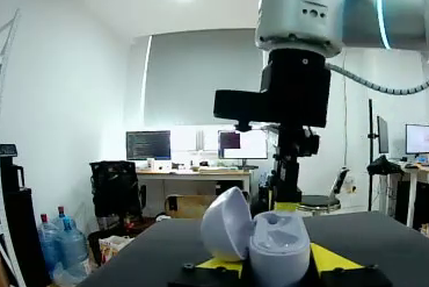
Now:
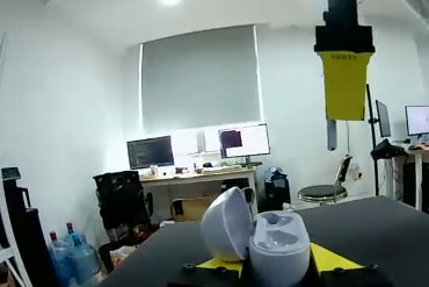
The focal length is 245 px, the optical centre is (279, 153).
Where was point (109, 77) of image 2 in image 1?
[115, 65]
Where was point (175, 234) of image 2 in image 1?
[173, 230]
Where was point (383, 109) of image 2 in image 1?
[383, 125]
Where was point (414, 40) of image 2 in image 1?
[421, 59]
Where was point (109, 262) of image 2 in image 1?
[97, 249]
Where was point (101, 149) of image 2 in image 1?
[99, 136]
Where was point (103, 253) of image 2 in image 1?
[92, 241]
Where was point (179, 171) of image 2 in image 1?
[175, 166]
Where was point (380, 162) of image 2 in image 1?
[376, 177]
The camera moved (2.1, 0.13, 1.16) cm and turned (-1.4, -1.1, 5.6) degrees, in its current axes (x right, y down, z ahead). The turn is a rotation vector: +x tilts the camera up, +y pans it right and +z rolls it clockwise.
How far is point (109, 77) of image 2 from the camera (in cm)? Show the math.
Same point in image 1: (115, 65)
Lens distortion: too large to triangulate
Depth ~ 241.1 cm
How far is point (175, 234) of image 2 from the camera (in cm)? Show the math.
Same point in image 1: (173, 230)
Lens distortion: too large to triangulate
Depth ~ 56.3 cm
